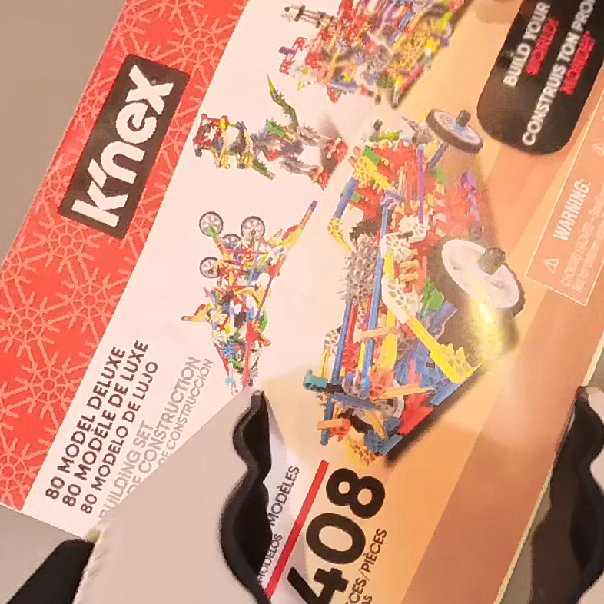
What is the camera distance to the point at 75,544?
0.09m

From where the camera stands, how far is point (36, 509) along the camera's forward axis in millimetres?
160

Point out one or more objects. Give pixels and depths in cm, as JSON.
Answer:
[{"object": "glossy building-set instruction booklet", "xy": [331, 214], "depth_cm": 16.8}]

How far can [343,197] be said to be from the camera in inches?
6.63

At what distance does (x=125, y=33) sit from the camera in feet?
0.63

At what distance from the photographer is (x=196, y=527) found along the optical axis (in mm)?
91
